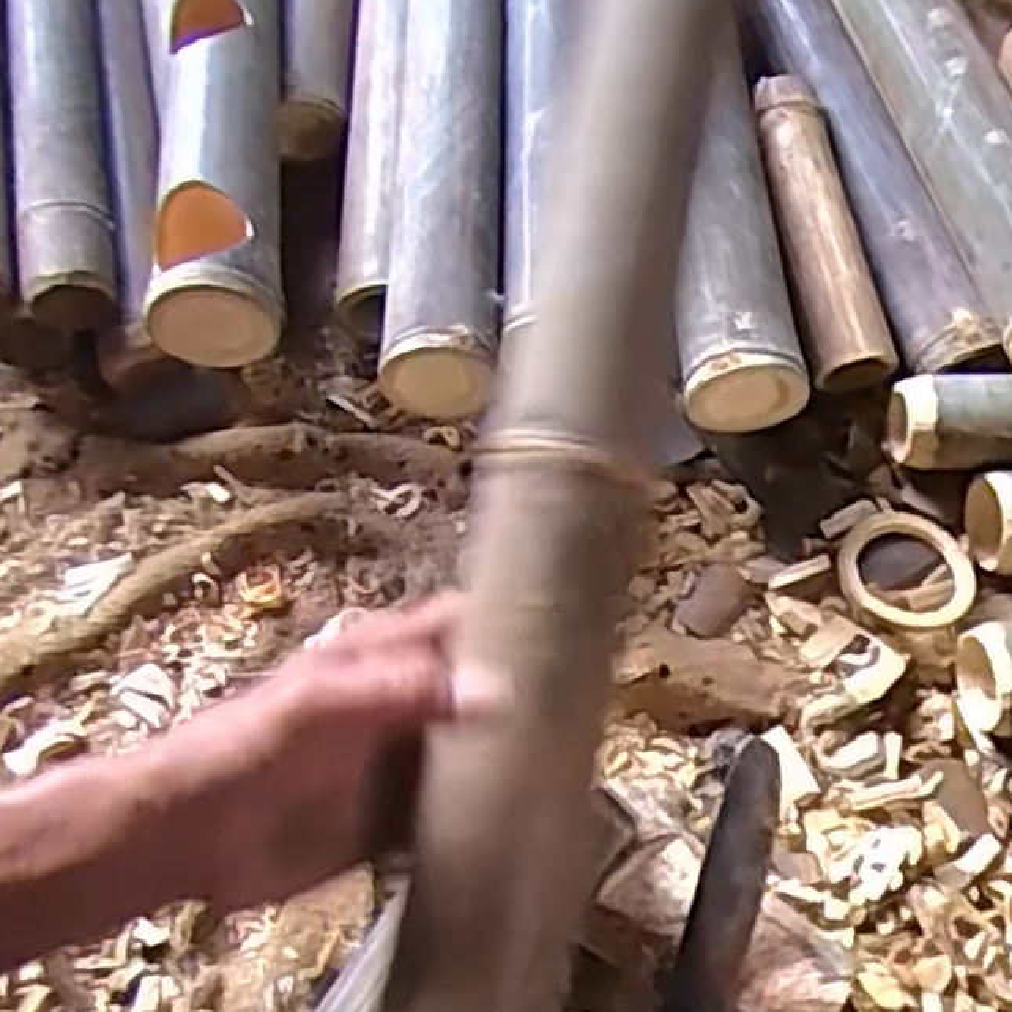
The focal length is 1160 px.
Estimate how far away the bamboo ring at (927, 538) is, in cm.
71.3
